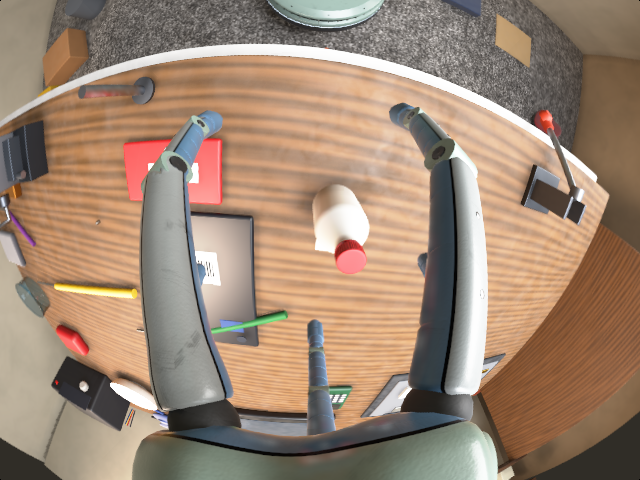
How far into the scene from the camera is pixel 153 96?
0.250 metres

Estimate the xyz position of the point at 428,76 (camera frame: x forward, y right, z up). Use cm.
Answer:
(32.6, 19.2, 28.9)

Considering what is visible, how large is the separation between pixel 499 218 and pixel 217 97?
534 mm

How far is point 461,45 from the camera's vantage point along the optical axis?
74.7 cm

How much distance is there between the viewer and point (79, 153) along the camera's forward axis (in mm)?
265

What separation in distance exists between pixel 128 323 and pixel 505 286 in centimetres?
101.4

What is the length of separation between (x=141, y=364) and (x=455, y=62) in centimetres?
181.5

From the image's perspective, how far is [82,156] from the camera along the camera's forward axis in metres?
0.270

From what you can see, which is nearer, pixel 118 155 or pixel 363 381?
pixel 118 155

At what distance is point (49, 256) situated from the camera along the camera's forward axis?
0.364 metres

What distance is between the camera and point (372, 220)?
0.375 meters

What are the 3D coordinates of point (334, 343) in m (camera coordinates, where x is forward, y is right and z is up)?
(0.529, 0.034, -0.243)

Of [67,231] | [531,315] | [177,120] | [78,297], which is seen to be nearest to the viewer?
[177,120]

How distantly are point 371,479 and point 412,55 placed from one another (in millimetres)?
1224

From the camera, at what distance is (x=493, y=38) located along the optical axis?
0.697 metres

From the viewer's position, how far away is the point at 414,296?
0.468 meters

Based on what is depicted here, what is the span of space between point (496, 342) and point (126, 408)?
1.748 m

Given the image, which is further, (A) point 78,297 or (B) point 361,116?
(A) point 78,297

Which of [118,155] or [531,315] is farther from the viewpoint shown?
[531,315]

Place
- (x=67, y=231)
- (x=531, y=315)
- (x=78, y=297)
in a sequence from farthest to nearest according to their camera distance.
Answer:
(x=531, y=315) > (x=78, y=297) > (x=67, y=231)

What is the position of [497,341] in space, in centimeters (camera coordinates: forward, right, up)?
(63.4, 62.7, -35.9)

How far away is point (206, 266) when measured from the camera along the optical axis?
0.385m

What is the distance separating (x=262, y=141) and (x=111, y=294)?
495mm
